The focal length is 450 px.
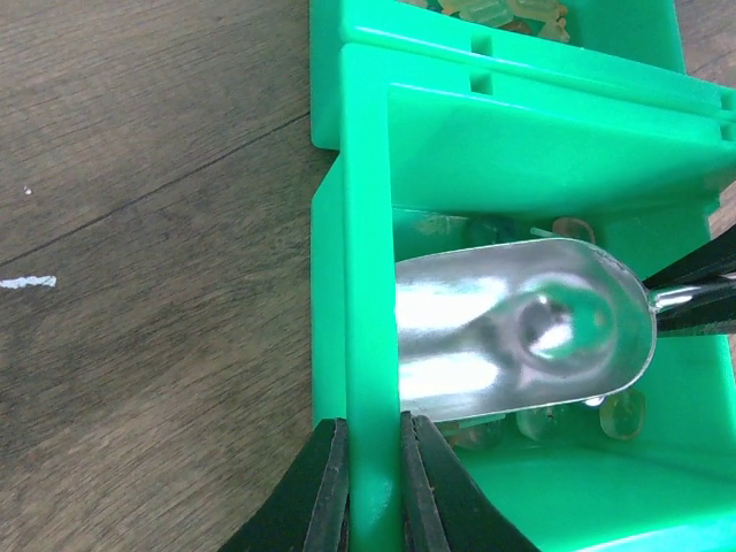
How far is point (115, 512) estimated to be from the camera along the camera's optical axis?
0.447 feet

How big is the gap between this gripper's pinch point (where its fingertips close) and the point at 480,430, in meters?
0.09

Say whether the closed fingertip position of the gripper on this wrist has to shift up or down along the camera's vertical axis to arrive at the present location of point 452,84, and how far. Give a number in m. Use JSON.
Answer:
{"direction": "up", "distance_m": 0.082}

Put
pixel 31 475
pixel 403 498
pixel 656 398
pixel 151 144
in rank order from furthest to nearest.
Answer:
1. pixel 656 398
2. pixel 151 144
3. pixel 31 475
4. pixel 403 498

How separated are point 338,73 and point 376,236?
39 mm

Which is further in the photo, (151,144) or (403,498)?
(151,144)

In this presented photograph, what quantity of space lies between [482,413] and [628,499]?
5.4cm

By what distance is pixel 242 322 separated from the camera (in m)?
0.16

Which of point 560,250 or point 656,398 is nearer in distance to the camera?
point 560,250

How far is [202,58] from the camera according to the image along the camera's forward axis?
167 millimetres

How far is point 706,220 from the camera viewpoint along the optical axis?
17.9 cm

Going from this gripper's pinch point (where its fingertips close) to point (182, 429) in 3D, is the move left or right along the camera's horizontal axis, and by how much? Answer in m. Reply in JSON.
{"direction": "left", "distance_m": 0.063}

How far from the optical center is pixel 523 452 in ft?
0.60

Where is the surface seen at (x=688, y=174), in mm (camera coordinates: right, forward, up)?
(114, 161, 38)

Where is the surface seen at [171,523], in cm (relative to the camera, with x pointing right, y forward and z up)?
(-6.4, 14.1, -7.7)

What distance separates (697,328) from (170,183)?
0.19m

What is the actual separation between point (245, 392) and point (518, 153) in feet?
0.39

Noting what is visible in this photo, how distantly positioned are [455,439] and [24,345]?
148 millimetres

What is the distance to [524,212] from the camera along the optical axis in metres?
0.20

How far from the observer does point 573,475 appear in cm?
16.3

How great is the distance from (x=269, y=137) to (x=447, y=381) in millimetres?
111

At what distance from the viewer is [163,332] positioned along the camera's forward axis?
0.15m

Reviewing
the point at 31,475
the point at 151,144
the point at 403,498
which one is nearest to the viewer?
the point at 403,498

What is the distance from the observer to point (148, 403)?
0.472ft

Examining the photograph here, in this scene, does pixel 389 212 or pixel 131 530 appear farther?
pixel 131 530

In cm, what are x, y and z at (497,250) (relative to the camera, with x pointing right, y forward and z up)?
(4.4, 15.8, 1.0)

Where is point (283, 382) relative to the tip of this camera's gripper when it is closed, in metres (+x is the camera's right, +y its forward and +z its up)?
(-0.032, 0.064, -0.002)
